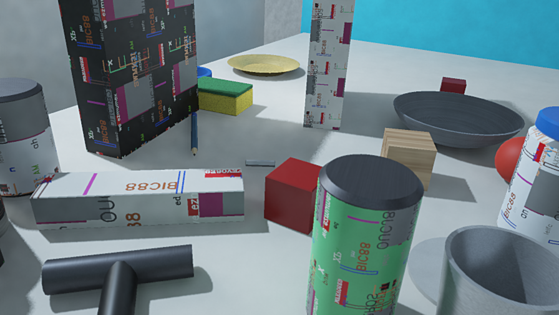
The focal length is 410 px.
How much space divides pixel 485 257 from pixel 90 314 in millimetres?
282

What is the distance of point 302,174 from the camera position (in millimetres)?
402

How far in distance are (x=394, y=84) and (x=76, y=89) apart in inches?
24.38

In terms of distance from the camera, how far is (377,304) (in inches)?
10.54

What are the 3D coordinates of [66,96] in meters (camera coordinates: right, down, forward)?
(-0.436, -0.124, 0.836)

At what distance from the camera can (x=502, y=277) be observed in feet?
0.89

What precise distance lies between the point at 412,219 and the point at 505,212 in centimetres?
21.2

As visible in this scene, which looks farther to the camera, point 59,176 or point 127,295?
point 59,176

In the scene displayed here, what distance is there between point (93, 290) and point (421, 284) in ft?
0.87

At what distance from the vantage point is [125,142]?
51.6 cm

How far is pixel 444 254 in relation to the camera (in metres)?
0.24

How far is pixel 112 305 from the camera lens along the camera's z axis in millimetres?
278

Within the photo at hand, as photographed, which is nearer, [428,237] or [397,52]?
[428,237]

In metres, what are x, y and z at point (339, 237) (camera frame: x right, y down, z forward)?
(0.037, 0.048, 0.249)

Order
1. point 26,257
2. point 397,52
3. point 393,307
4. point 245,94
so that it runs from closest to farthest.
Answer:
point 393,307 < point 26,257 < point 245,94 < point 397,52

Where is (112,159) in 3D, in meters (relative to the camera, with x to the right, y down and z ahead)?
(-0.210, 0.003, 0.516)

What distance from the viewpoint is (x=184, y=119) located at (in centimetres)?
64.2

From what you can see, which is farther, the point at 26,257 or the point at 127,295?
the point at 26,257

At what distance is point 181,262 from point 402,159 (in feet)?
0.90

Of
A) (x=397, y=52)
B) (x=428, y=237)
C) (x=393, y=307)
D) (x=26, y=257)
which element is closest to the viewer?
(x=393, y=307)

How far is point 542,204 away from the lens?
363mm

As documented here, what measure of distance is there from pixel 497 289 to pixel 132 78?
1.454 feet

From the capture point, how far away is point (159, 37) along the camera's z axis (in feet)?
1.78
